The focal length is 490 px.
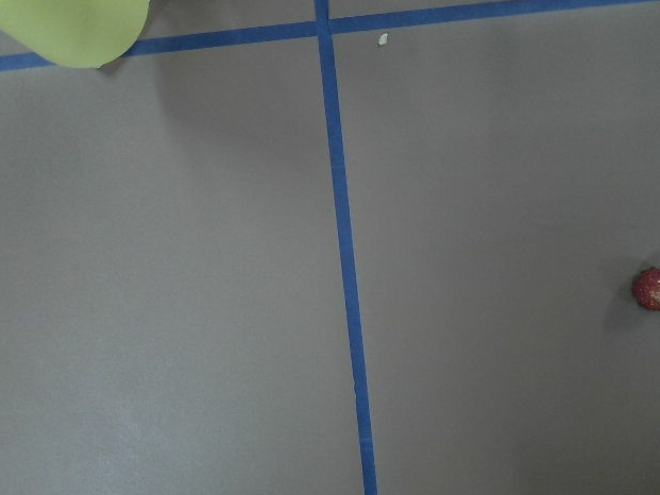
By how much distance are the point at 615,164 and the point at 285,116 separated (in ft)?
0.77

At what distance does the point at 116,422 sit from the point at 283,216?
20.4cm

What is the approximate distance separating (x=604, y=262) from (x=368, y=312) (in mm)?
175

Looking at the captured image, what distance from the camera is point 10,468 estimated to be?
0.38 meters

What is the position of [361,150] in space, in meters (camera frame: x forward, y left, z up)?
(0.346, -0.022, 0.068)

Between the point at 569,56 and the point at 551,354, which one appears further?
the point at 551,354

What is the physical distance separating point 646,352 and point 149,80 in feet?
1.34

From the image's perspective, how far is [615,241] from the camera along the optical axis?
354mm

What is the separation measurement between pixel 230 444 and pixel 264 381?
0.06 meters

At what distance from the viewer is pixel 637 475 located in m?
0.38

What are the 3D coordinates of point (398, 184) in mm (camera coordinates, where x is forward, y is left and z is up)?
(349, -48, 45)

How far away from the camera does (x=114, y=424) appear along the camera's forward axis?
1.237 feet

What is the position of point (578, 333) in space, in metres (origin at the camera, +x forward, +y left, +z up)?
(0.364, -0.184, -0.063)

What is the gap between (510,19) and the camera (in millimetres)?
333

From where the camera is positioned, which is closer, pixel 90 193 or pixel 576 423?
pixel 90 193

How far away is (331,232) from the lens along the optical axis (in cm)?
35.5

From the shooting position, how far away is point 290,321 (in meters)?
0.36

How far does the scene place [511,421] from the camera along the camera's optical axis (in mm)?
375

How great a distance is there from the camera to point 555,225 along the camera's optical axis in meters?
0.35

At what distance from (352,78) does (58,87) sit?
0.20 m
